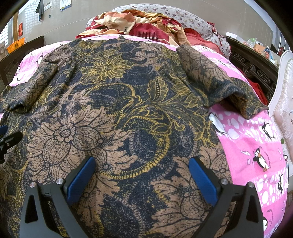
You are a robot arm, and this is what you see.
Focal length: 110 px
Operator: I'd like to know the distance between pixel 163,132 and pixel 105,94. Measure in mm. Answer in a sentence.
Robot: The direct distance between pixel 163,132 and pixel 105,94 works out to 98 mm.
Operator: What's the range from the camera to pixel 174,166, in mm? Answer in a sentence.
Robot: Measured from the camera, pixel 174,166 is 97 mm away.
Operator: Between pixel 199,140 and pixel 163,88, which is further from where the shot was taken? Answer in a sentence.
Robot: From the camera's viewpoint, the farther of pixel 163,88 and pixel 199,140 is pixel 163,88.
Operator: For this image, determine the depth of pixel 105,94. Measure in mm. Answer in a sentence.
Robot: Pixel 105,94 sits 153 mm from the camera.
